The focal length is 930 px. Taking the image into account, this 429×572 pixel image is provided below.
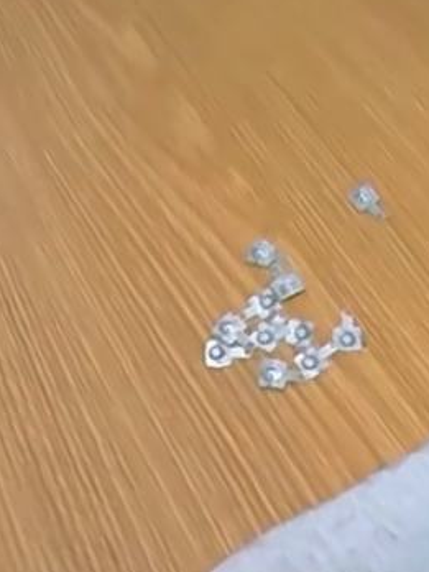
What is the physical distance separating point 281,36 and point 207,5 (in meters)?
0.04

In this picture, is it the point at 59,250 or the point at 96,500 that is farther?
the point at 59,250

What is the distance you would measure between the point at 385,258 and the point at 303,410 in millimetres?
69

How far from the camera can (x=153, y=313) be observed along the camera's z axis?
346 mm

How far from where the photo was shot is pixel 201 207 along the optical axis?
369 millimetres

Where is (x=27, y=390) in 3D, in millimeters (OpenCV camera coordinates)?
(-65, 36, 338)

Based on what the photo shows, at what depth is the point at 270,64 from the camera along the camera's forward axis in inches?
16.51

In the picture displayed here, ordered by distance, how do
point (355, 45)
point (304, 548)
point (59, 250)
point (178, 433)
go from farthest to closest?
1. point (355, 45)
2. point (59, 250)
3. point (178, 433)
4. point (304, 548)

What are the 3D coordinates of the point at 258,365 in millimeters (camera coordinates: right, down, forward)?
(15, 27, 328)

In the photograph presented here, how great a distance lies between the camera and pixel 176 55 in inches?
16.79

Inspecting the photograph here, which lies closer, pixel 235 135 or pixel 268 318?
pixel 268 318

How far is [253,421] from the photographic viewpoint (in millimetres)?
317

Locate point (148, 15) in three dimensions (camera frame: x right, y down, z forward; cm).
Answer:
(-3.2, -13.1, 44.3)

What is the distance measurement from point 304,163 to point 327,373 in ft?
0.31

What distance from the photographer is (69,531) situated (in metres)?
0.30

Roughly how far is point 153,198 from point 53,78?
82 mm

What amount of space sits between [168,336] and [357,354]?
68 millimetres

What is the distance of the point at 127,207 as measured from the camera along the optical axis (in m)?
0.37

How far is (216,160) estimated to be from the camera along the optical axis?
0.38m

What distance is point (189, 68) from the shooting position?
16.59 inches

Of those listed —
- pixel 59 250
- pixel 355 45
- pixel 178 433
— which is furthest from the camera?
pixel 355 45

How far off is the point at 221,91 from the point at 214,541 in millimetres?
198
